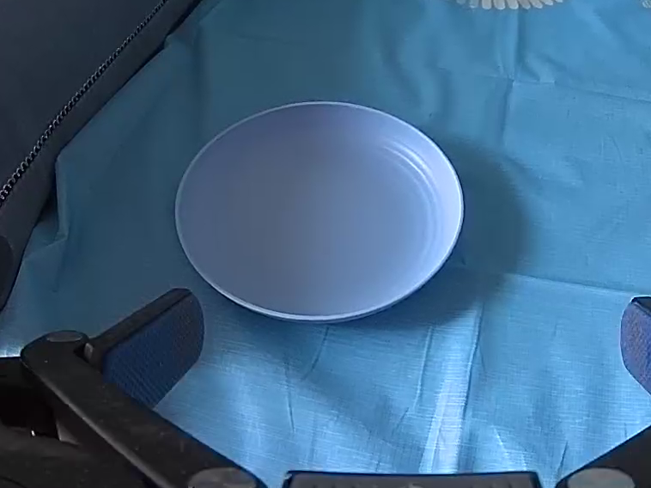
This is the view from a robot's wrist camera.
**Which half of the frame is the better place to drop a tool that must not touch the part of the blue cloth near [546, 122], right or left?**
left

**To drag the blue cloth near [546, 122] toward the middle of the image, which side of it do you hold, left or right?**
left

